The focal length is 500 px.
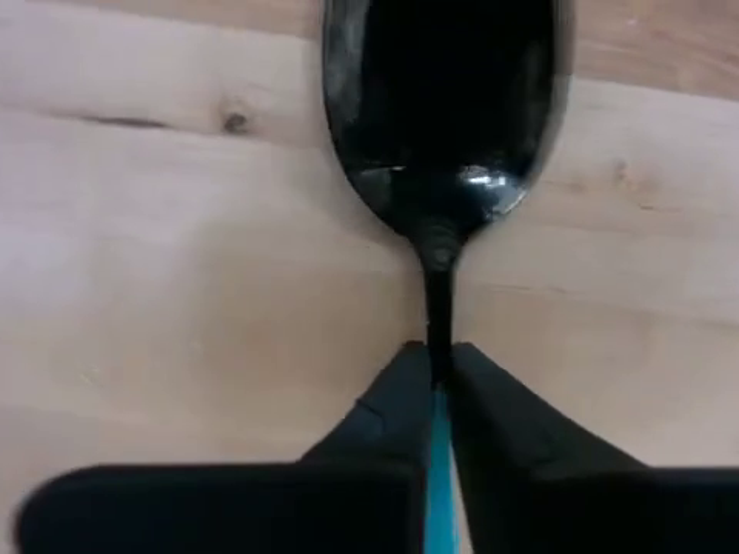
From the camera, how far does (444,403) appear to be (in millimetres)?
91

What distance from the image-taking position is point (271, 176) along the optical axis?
88mm

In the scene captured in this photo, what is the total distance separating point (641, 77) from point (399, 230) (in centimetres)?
4.4

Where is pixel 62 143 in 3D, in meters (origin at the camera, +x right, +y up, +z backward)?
(-0.055, 0.024, -0.092)

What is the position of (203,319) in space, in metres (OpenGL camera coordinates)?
(-0.031, -0.008, -0.097)

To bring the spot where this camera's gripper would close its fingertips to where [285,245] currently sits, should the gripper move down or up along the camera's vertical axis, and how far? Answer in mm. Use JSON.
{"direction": "up", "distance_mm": 25}

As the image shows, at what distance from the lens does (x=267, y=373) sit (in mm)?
97

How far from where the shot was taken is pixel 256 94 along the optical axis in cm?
8.5

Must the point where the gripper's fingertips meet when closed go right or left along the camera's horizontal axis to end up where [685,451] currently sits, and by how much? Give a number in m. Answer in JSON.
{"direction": "right", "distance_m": 0.044}

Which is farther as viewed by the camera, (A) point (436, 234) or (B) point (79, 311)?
(B) point (79, 311)

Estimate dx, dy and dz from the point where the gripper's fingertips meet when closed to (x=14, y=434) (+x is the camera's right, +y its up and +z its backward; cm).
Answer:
(-9.3, -1.4, -0.3)

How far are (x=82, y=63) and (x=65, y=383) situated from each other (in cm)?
6.3

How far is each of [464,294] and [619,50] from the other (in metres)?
0.045

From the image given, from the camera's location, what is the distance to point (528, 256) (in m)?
0.083

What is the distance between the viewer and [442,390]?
91mm

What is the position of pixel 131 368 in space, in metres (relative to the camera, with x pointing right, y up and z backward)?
(-0.048, -0.019, -0.103)

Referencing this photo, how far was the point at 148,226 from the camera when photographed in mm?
94

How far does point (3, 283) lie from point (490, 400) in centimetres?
9.6

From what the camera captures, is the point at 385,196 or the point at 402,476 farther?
the point at 385,196

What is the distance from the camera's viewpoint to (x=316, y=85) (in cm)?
8.3

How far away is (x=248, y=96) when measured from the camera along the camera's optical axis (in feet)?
0.278

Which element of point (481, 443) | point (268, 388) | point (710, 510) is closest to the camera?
point (710, 510)

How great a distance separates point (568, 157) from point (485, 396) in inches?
1.59

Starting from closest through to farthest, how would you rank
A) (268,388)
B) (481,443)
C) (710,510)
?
(710,510) < (481,443) < (268,388)

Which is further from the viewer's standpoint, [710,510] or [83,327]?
[83,327]

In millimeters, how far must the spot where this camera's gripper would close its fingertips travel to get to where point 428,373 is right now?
24

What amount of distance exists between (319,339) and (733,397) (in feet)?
0.252
